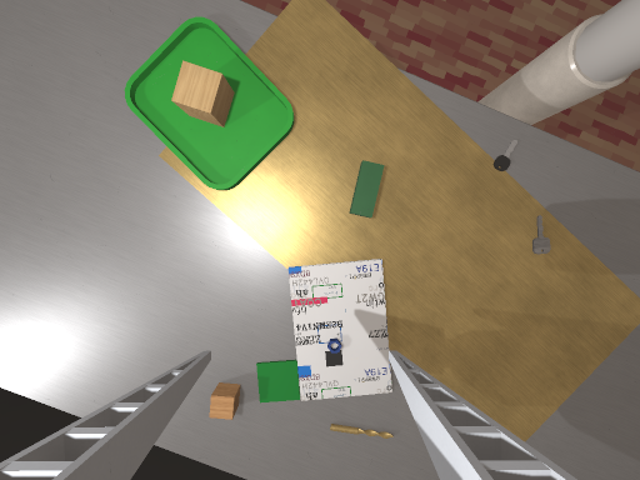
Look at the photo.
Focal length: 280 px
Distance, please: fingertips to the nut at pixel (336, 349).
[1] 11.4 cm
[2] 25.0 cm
[2] 25.0 cm
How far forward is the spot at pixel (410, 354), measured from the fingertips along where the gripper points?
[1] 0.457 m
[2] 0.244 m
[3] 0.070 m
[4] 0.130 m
[2] 0.244 m
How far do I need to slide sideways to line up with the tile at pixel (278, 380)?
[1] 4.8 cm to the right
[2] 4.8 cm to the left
[2] 4.8 cm to the left
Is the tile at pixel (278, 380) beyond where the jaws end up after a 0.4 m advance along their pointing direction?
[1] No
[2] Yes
[1] No
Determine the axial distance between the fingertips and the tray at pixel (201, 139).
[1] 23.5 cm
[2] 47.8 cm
[1] 23.5 cm
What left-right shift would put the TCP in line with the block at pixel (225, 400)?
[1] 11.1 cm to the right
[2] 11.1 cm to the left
[2] 11.1 cm to the left
